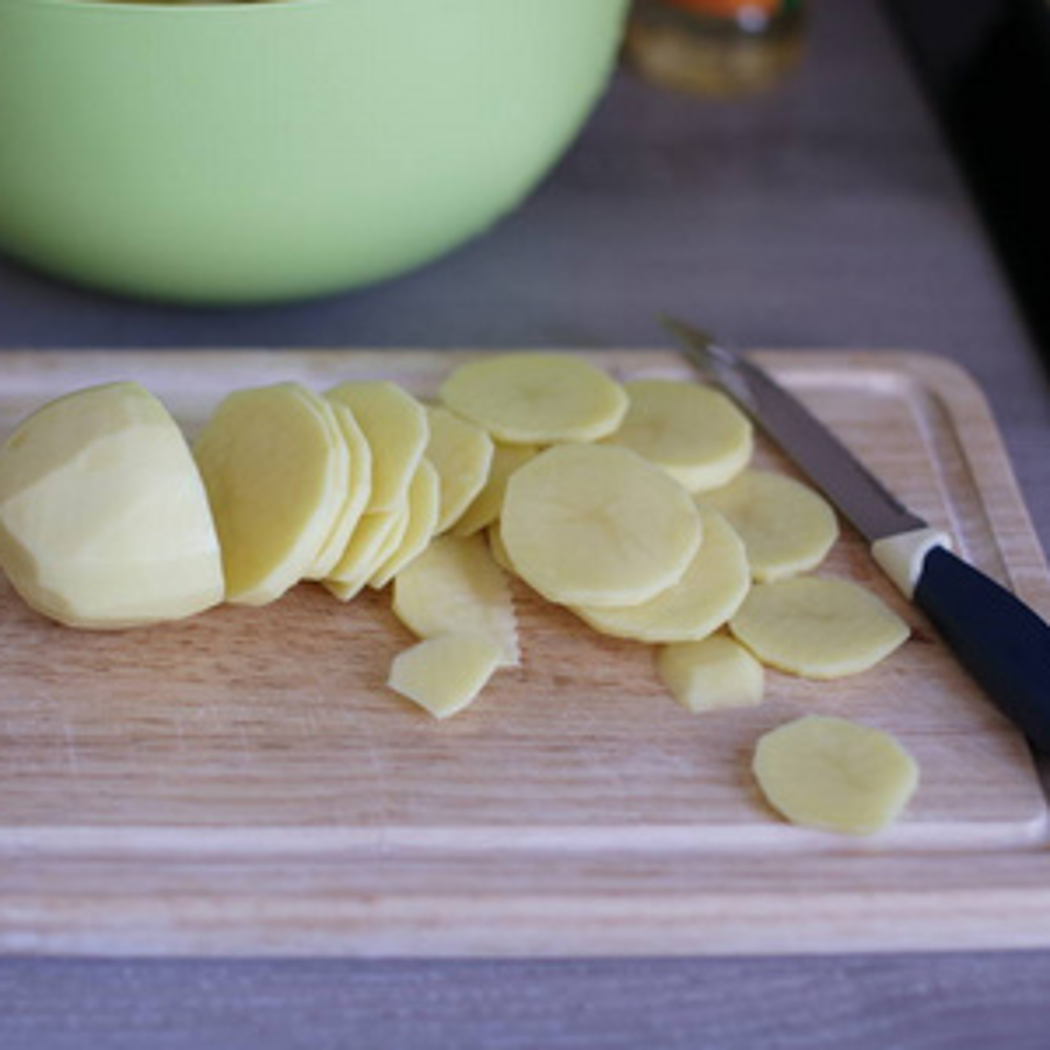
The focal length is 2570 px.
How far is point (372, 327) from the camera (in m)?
0.800
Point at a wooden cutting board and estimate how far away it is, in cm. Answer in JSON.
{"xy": [351, 771], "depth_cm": 62.7}
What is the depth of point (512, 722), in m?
0.643
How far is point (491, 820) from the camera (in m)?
0.615
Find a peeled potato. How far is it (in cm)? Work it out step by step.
Position in the image: (103, 512)
Edge pixels: (29, 418), (180, 617)
Span in the image = √((180 - 29)² + (617 - 418)²) = 250 px
Physical span ≈ 6.2 cm
Distance = focal length × physical span / span in the image = 2570 × 6.2 / 250 = 63.7 cm
